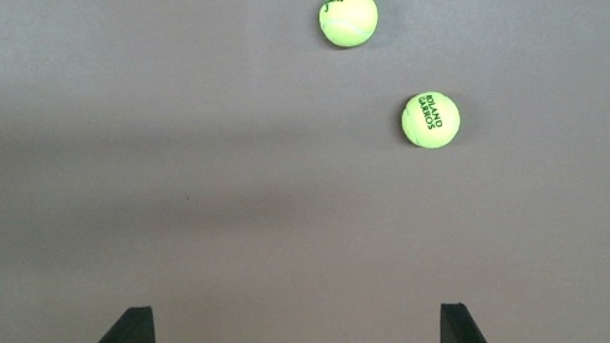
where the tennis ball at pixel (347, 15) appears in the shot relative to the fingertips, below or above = above
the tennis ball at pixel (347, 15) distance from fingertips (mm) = 426
